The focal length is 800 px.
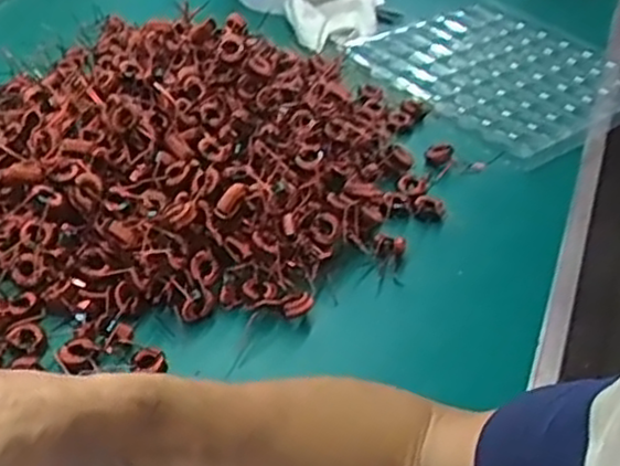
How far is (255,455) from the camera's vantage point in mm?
377

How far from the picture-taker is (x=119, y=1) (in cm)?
122.0

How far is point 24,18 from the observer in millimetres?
892

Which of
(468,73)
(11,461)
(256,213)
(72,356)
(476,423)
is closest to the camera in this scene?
(11,461)

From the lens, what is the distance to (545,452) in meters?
0.350

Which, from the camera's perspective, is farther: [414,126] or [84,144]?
[414,126]

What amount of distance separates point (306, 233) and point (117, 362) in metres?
0.182

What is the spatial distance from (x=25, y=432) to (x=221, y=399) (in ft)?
0.343

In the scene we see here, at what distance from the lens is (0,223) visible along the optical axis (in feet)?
2.077

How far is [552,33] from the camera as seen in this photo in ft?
3.457

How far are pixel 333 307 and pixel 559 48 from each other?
1.902ft

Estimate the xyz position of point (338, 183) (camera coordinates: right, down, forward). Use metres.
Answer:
(0.024, -0.042, 0.697)

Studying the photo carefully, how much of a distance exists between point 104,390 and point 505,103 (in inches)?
27.43

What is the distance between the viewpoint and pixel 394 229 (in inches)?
27.74

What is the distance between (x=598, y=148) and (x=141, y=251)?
555mm

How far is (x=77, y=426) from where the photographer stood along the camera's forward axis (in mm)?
304

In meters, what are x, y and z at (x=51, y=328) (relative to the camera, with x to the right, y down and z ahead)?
(-0.187, 0.069, 0.570)

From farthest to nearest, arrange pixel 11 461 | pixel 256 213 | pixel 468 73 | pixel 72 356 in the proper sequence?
pixel 468 73 > pixel 256 213 > pixel 72 356 > pixel 11 461

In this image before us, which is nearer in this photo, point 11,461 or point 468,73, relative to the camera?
point 11,461

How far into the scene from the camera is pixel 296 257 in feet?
2.052

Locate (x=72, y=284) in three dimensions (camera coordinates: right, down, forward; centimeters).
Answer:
(-17.8, 3.8, 59.1)

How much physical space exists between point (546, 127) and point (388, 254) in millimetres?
300
